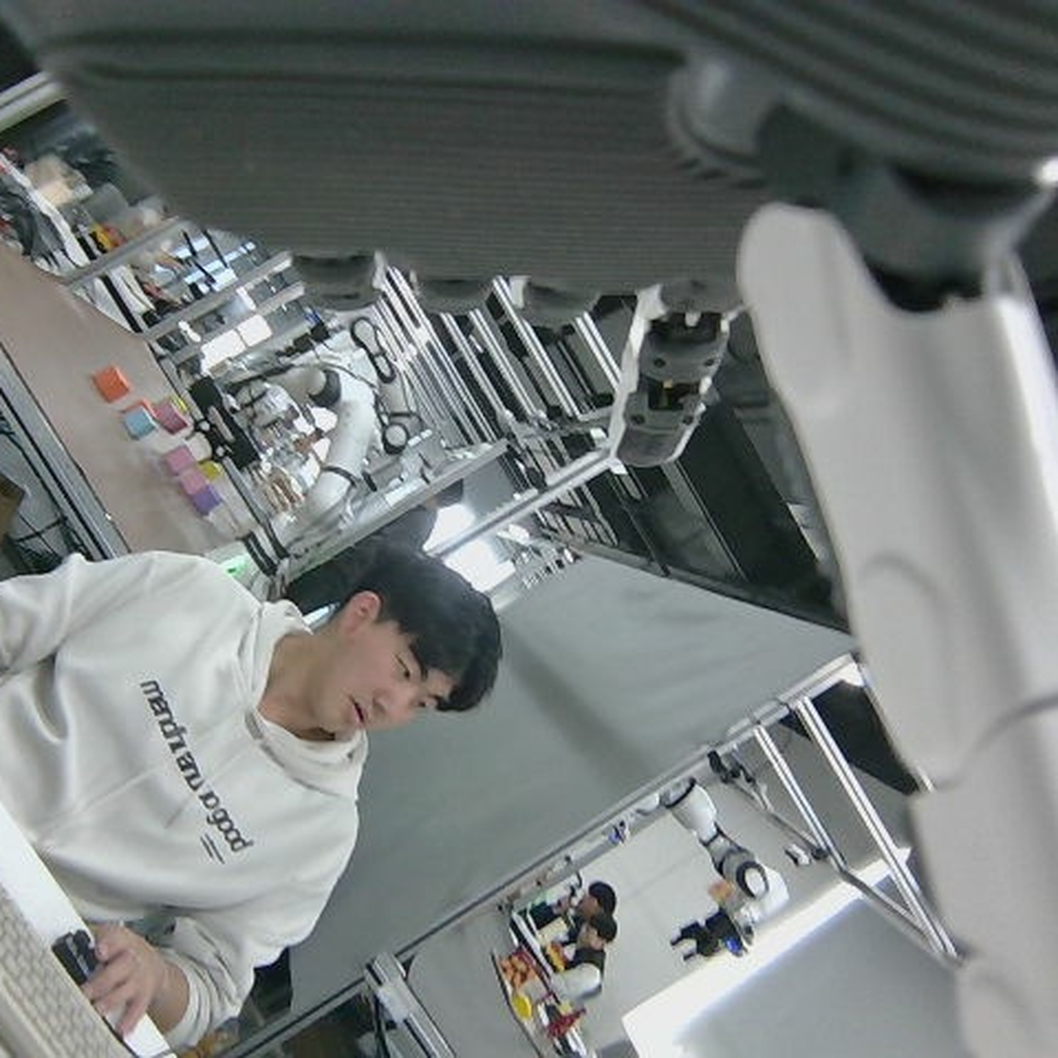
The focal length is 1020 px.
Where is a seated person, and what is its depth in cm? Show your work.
Position in the image: (197, 774)
Opposite edges: (210, 561), (256, 970)
Size in pixels = √((256 − 210)² + (970 − 561)²) = 412 px
Actual size ≈ 54.0 cm
Distance = focal length × actual size / size in pixels = 1020 × 54.0 / 412 = 133.7 cm
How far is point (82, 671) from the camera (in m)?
1.261
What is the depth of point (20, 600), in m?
1.260
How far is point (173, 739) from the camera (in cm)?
127.2
